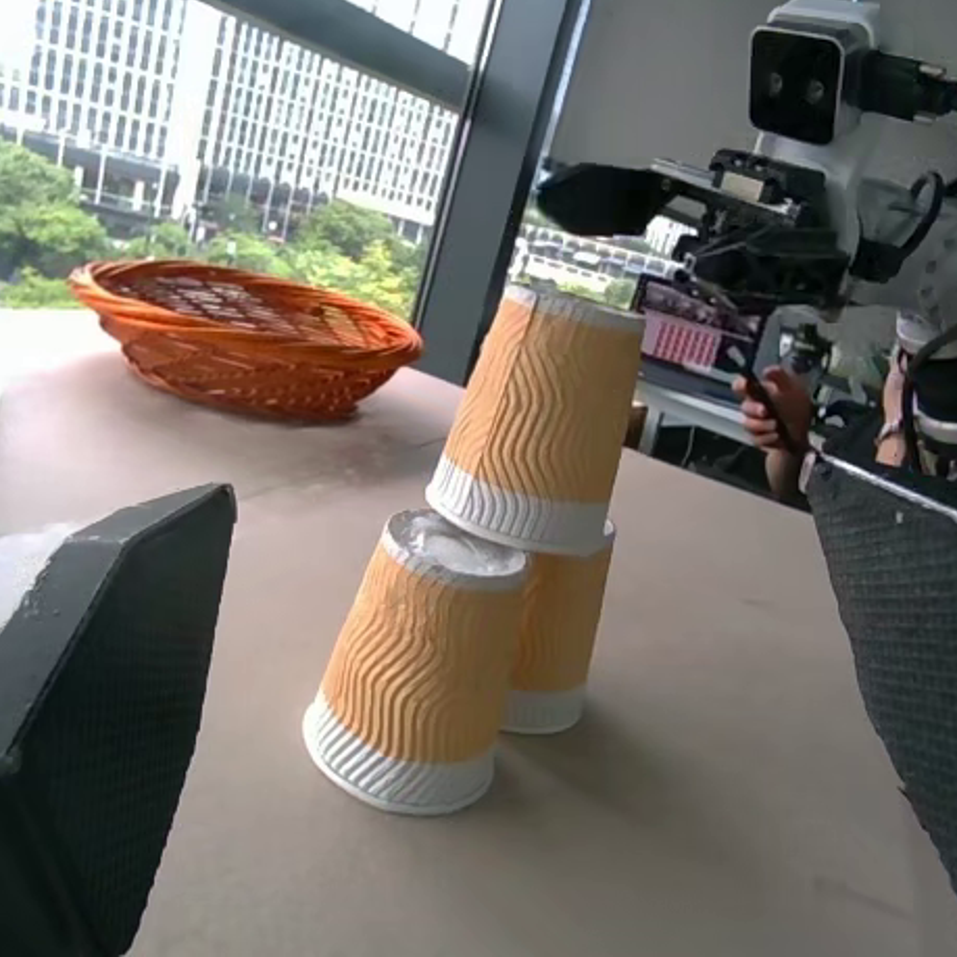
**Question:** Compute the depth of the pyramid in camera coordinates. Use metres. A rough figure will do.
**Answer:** Approx. 0.29 m.

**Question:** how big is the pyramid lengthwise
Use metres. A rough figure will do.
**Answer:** Approx. 0.18 m.

